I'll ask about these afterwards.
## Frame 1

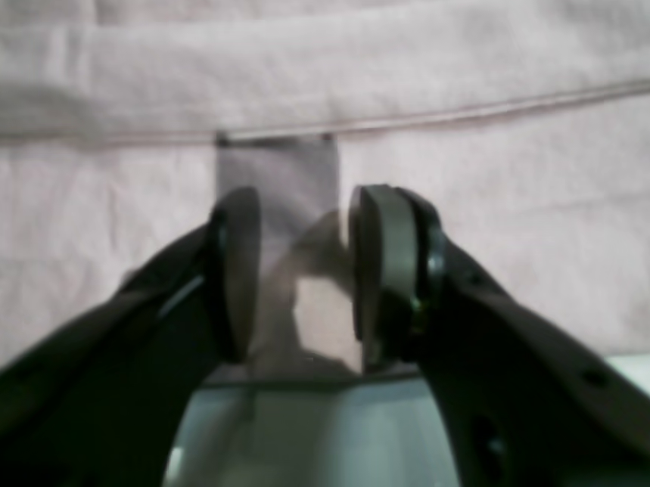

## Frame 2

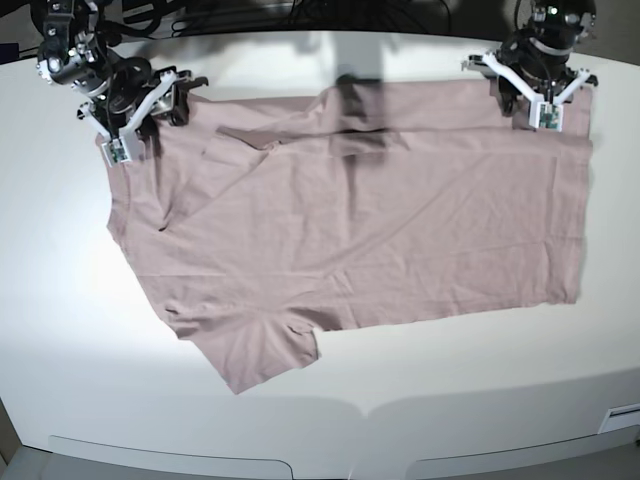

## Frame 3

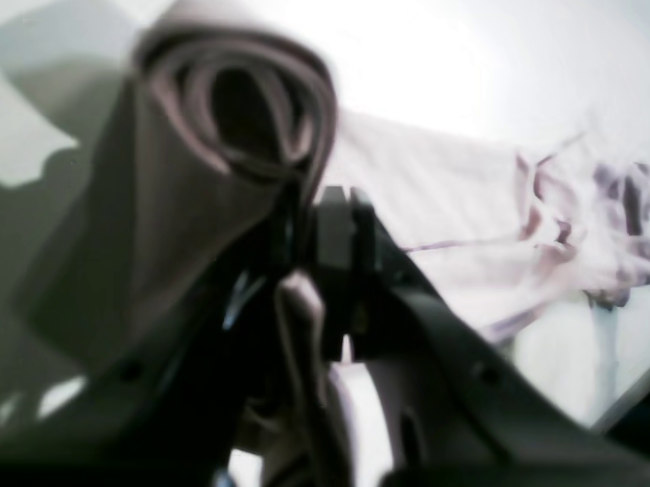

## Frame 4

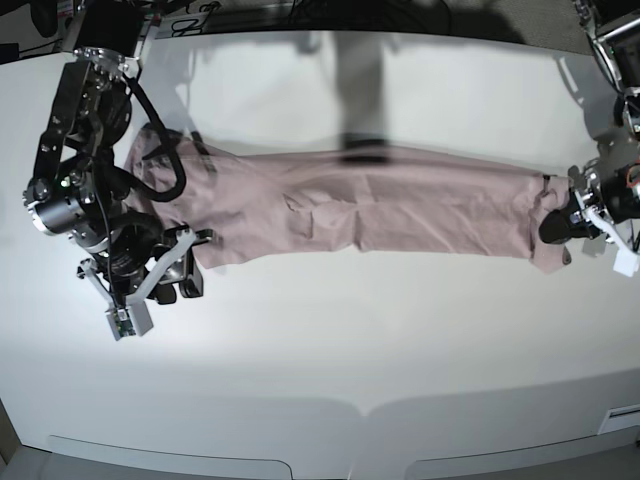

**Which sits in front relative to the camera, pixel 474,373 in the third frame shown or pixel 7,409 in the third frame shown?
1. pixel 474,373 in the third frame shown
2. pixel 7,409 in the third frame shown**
1.

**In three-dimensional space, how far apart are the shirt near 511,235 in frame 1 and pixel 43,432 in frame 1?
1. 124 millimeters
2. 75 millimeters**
1.

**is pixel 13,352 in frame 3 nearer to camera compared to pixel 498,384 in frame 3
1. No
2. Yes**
1.

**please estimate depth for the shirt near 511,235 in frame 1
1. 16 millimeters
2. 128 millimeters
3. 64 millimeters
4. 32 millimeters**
2.

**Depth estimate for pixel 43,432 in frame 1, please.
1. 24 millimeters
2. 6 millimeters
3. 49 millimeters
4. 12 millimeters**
3.

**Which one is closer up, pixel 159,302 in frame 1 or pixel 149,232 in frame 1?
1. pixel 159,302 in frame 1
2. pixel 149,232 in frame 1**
1.

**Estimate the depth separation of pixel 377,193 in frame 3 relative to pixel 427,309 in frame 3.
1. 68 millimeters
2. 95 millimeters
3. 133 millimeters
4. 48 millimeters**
3.

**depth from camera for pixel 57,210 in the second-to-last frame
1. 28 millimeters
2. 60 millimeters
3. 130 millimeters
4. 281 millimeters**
3.

